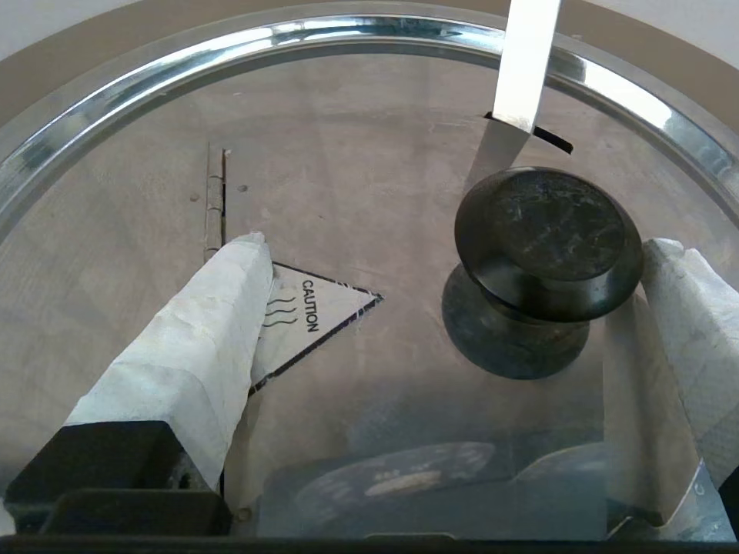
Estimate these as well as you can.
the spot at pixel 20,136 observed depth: 15.0 centimetres.
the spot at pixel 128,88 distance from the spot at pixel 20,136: 3.5 centimetres.
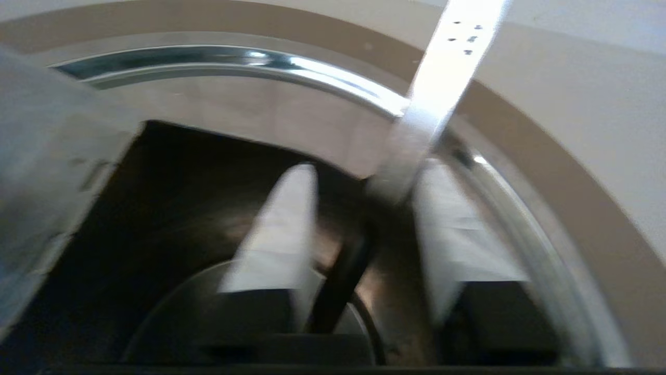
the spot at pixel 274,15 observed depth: 18.2 centimetres.
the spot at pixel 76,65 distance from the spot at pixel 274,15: 9.7 centimetres.
